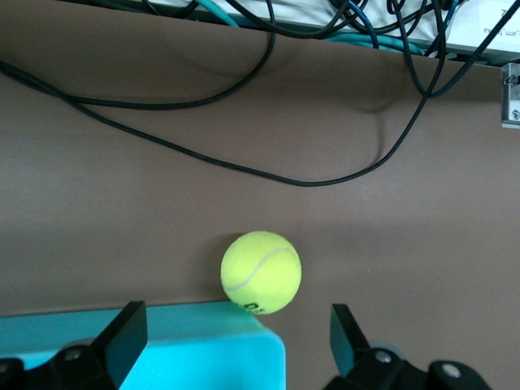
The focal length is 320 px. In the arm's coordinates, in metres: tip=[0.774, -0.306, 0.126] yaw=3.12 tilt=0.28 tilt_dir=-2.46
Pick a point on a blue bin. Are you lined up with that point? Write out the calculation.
Blue bin: pixel (175, 359)
Going straight down, the gripper lands at: (223, 278)
Error right in the picture ~ -0.038 m
Error up in the picture ~ -0.074 m
Picture right, in the arm's axes = (cos(yaw), sin(yaw)) = (cos(3.12), sin(3.12)) = (-1.000, 0.022)
Picture up, in the arm's axes = (-sin(yaw), cos(yaw)) = (-0.022, -1.000)
Move = error right * picture right + error up * picture up = -0.038 * (-1.000, 0.022) + (-0.074) * (-0.022, -1.000) = (0.040, 0.073) m
Goal = tip + move = (0.774, -0.306) + (0.040, 0.073) = (0.814, -0.233) m
Distance to move = sqrt(0.040**2 + 0.073**2) = 0.083 m
Lined up (within 0.02 m)? 0.083 >= 0.02, so no
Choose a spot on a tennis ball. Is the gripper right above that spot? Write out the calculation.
Tennis ball: pixel (261, 268)
Going straight down, the gripper lands at: (223, 278)
Error right in the picture ~ 0.028 m
Error up in the picture ~ 0.010 m
Picture right, in the arm's axes = (cos(yaw), sin(yaw)) = (cos(3.12), sin(3.12)) = (-1.000, 0.022)
Picture up, in the arm's axes = (-sin(yaw), cos(yaw)) = (-0.022, -1.000)
Move = error right * picture right + error up * picture up = 0.028 * (-1.000, 0.022) + 0.010 * (-0.022, -1.000) = (-0.028, -0.009) m
Goal = tip + move = (0.774, -0.306) + (-0.028, -0.009) = (0.746, -0.315) m
Distance to move = sqrt((-0.028)**2 + (-0.009)**2) = 0.029 m
Lined up (within 0.02 m)? 0.029 >= 0.02, so no
